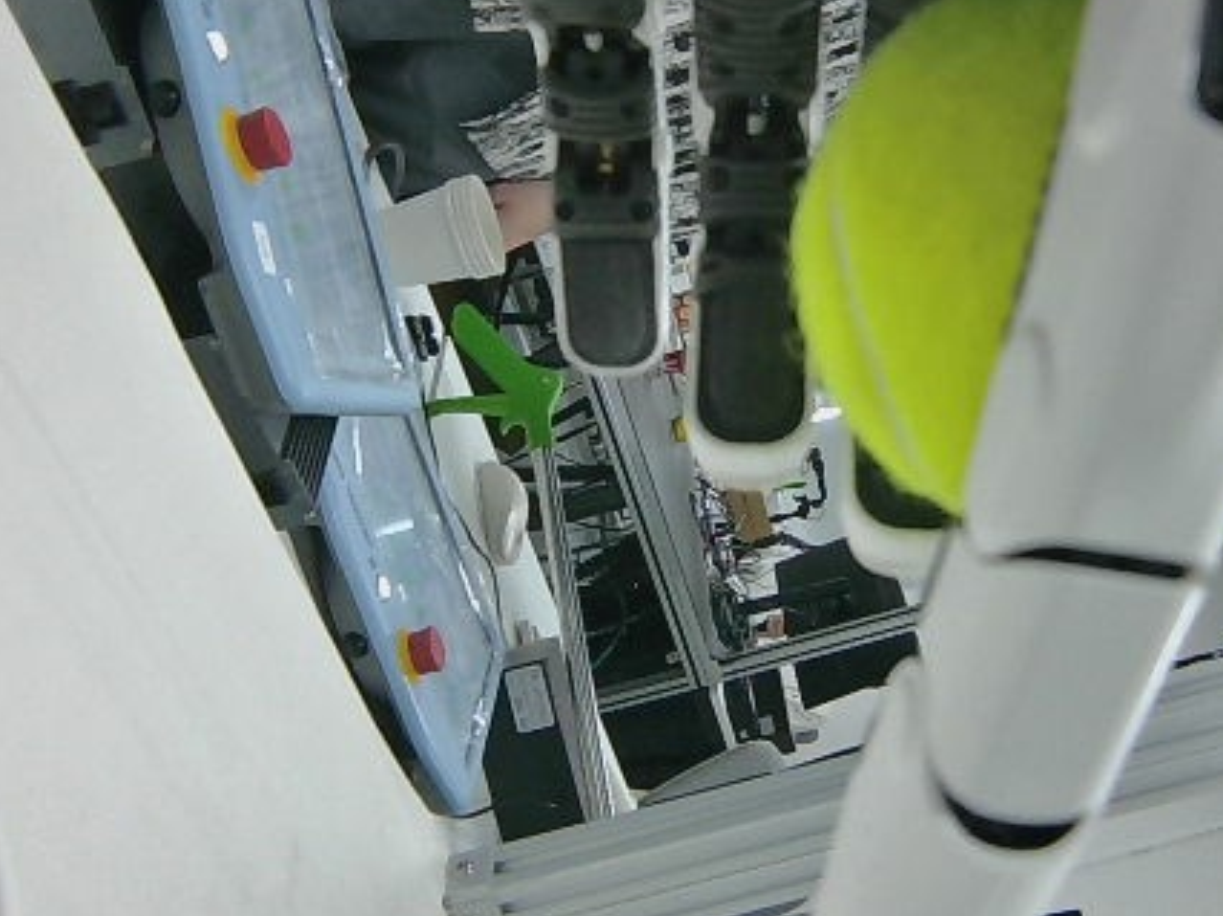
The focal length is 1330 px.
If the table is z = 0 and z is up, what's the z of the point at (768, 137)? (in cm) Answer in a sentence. It's 24.7 cm up.
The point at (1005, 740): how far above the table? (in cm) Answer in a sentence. Its height is 25.1 cm.
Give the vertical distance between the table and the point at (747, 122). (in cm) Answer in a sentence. It's 24.5 cm up.
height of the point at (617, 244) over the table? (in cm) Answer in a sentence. It's 22.3 cm up.
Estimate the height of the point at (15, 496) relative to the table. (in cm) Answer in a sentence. Its height is 0.0 cm.
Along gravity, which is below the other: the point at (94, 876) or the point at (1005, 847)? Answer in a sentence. The point at (94, 876) is lower.
